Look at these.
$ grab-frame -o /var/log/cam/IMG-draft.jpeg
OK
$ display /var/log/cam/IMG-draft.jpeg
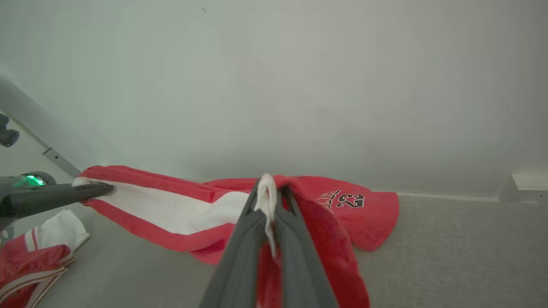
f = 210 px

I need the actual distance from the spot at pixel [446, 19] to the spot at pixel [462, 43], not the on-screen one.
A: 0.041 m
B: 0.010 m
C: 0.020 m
A
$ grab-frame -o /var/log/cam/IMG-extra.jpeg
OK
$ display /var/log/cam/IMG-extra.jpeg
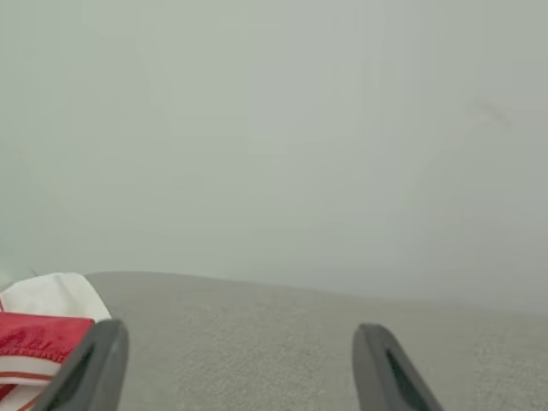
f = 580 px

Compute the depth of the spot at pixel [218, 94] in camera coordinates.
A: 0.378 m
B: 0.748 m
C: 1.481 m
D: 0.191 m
B
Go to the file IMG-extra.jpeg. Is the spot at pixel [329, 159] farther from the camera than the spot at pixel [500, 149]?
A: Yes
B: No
A
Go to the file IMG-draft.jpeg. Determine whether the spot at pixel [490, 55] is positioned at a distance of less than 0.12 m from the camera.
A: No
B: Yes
A
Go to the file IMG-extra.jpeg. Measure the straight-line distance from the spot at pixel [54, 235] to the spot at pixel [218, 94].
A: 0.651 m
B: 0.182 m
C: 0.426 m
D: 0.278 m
C
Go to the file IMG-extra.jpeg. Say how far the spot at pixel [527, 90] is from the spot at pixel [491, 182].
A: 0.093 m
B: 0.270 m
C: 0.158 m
A
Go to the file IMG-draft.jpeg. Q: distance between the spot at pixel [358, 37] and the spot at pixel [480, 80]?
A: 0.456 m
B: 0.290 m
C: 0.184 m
C
